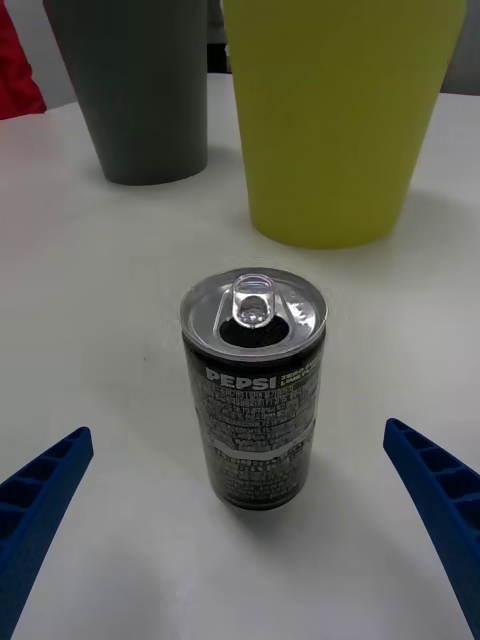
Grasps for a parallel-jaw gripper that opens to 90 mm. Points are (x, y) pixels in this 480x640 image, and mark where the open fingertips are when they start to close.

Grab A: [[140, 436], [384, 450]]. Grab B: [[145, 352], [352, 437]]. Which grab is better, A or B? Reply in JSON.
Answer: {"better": "B", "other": "slips"}

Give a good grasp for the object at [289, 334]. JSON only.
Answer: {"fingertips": [[159, 365], [346, 365]]}

